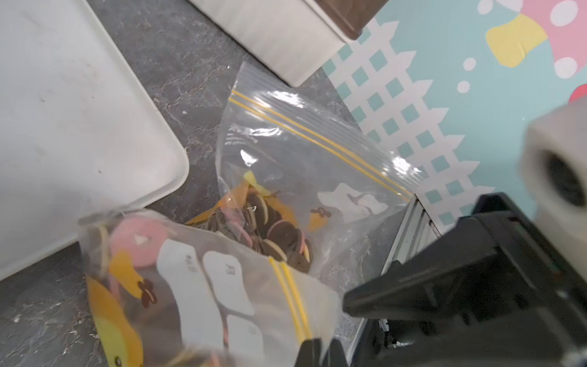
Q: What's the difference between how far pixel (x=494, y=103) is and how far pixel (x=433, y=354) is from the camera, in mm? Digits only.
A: 384
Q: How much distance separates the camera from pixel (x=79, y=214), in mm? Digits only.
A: 248
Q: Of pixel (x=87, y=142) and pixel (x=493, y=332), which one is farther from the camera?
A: pixel (x=87, y=142)
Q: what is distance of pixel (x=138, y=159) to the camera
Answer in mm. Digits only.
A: 293
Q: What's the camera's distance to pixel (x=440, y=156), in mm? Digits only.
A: 587
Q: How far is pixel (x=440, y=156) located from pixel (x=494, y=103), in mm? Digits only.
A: 131
